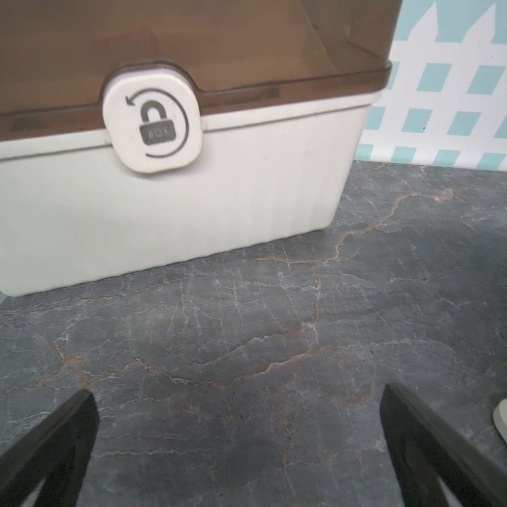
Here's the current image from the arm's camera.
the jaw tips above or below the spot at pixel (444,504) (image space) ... Above
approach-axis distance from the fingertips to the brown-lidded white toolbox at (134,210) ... 13 cm
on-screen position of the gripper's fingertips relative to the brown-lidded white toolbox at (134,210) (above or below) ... Below
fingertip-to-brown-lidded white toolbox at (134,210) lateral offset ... Left by 7 cm
